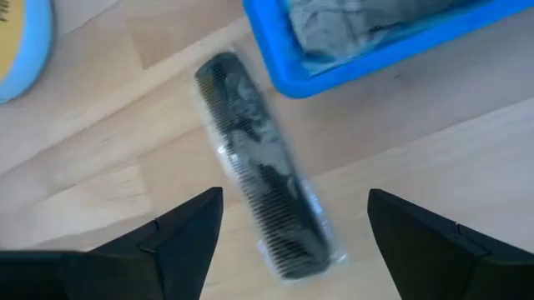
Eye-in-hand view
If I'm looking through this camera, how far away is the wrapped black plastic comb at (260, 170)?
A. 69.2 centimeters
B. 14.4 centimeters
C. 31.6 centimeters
B
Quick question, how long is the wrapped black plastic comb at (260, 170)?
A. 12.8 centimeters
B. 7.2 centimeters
A
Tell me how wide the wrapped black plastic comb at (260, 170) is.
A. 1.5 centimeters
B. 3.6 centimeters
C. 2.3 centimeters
B
